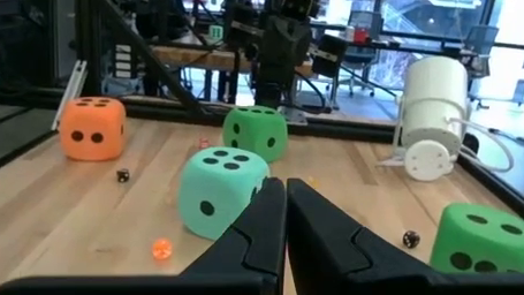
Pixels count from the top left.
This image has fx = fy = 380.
What left-right shift would put the TCP in line with the teal die at (x=222, y=193)?
Options: left by 46 mm | right by 46 mm
=> left by 46 mm
How far ahead of the fingertips is the teal die at (x=222, y=193), measured along the gripper's pointing direction?
Options: 238 mm | 109 mm
=> 238 mm
